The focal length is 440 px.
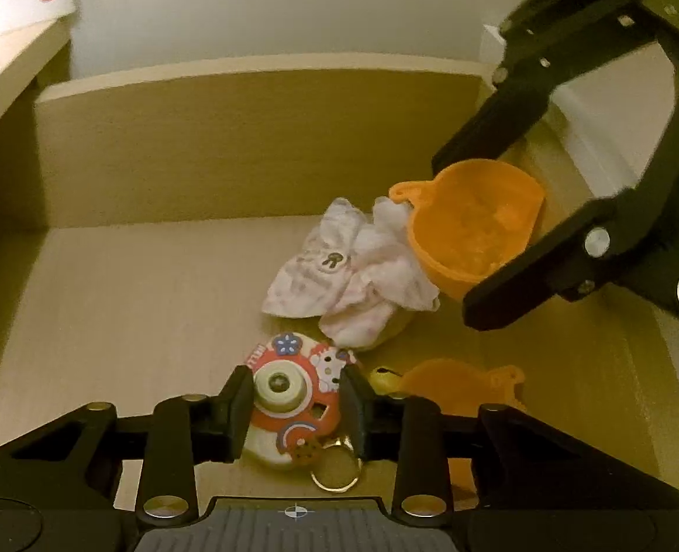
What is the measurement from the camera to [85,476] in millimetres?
60

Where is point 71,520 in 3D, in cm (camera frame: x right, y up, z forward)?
(-3.8, -3.7, 4.8)

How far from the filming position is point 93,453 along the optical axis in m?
0.07

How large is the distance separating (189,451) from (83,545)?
3.1cm

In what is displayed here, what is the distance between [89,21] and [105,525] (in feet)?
0.94

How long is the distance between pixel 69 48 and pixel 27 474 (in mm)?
285

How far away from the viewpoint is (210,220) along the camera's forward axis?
28.1 centimetres

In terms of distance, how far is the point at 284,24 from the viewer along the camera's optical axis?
0.23 m

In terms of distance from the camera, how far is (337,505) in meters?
0.06

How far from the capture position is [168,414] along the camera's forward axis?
8.6 centimetres

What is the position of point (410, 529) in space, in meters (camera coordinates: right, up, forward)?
(0.011, -0.037, 0.056)

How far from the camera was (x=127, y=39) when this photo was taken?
22.8 cm

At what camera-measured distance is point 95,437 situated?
7.2 centimetres

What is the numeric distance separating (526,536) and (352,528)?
26 millimetres

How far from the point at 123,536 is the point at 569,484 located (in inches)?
2.80

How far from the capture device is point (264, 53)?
0.25 m

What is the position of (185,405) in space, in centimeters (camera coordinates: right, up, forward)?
(-3.4, -2.9, 9.1)

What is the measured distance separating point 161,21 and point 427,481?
0.28 meters
